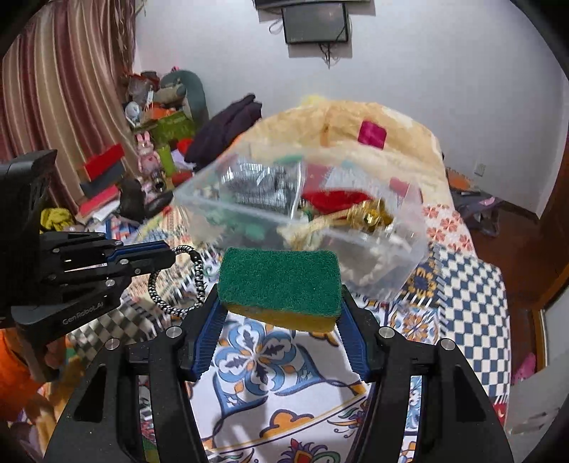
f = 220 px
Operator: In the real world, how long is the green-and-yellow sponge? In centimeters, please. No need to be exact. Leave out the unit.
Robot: 6
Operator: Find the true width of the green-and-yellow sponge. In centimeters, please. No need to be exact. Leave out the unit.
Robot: 4
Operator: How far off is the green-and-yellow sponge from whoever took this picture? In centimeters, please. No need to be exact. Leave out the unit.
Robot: 10
